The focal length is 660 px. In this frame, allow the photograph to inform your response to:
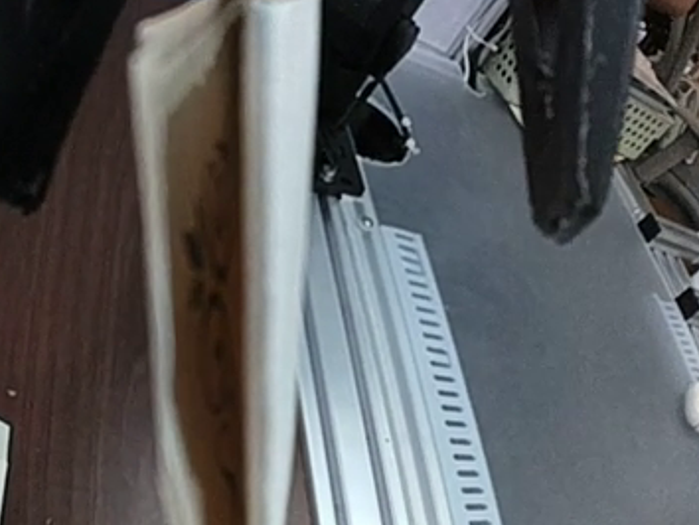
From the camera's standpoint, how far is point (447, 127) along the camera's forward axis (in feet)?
2.160

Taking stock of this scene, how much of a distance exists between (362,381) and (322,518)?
3.74 inches

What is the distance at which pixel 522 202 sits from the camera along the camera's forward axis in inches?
25.31

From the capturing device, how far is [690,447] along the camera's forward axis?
0.548 m

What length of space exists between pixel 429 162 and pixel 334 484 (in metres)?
0.338

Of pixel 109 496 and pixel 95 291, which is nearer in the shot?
pixel 109 496

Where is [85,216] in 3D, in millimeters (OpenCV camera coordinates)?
(-155, -28, 370)

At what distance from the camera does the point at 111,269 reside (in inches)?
14.07

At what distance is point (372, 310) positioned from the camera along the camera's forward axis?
0.441m

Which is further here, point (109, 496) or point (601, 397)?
point (601, 397)

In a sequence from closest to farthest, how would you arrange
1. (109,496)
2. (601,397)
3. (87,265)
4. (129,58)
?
(109,496), (87,265), (129,58), (601,397)

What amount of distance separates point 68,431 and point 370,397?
0.181m

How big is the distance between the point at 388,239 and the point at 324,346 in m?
0.122

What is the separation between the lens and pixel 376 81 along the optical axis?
50.6 centimetres

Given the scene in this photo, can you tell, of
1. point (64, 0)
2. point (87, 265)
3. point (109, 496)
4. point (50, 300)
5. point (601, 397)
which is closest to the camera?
point (64, 0)

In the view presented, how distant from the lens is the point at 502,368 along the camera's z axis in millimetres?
472

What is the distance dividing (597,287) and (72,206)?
482mm

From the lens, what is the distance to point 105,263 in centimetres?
35.8

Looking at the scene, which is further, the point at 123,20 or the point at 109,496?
the point at 123,20

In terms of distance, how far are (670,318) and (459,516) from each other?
1.383 feet

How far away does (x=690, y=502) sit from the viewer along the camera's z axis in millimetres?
500

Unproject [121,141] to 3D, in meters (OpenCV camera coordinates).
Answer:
(-0.152, -0.082, 0.423)

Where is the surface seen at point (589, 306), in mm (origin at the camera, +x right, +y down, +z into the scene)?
(222, 40, 589)
